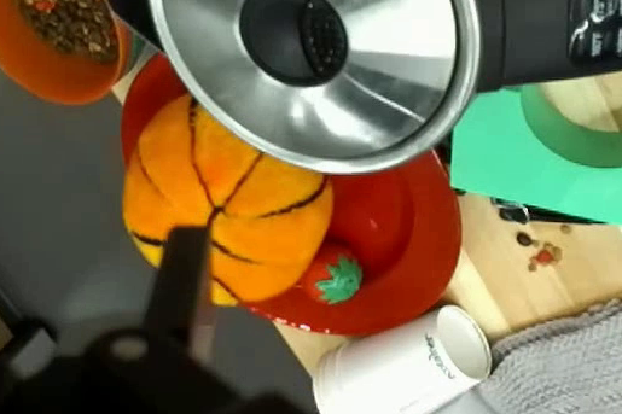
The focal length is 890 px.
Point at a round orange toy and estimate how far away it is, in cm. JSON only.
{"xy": [204, 180], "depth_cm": 53.6}
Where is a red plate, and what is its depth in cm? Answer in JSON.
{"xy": [397, 208], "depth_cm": 59.5}
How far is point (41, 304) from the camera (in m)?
2.700
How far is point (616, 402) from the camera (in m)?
0.603
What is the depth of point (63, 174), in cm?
229.4
